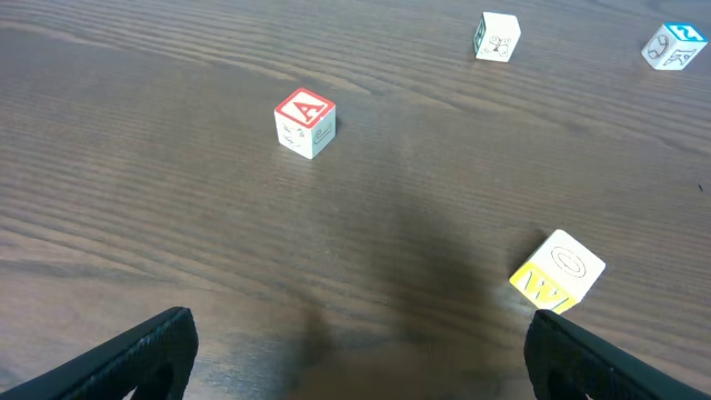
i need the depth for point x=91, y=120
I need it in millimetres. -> About 256 mm.
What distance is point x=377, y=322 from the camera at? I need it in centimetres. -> Close to 19.2 cm.
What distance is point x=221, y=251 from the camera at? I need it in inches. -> I'd estimate 8.2 in.
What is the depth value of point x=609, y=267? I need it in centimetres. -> Maybe 22.1 cm.
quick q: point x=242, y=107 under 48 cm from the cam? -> Yes.
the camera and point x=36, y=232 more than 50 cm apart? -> No.
